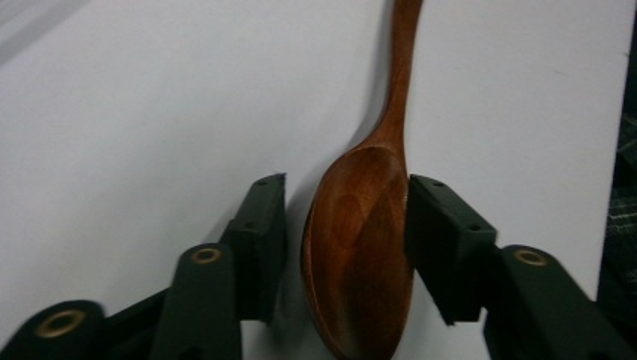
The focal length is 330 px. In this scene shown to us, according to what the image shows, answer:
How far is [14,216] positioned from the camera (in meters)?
0.11

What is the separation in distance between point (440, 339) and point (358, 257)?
0.04 m

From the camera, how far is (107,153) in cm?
11.8

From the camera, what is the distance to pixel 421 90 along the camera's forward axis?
0.14 metres

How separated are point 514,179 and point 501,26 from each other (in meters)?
0.09

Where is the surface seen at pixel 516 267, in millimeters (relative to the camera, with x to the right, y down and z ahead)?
(38, 17, 62)

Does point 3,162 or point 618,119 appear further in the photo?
point 618,119

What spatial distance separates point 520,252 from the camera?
2.61 inches

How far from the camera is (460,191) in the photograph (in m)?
0.13

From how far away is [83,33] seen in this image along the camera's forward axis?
0.14 meters

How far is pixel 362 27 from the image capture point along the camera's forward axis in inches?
6.08

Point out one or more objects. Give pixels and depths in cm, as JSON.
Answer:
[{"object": "bowl", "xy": [361, 248], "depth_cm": 9.3}]

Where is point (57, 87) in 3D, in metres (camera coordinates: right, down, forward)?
(-0.101, -0.036, 0.125)

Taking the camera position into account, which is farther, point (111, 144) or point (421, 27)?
point (421, 27)

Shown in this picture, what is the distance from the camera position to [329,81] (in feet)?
0.46

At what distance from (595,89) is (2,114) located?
0.25 m

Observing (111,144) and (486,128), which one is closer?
(111,144)

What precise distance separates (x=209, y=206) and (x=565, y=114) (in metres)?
0.16
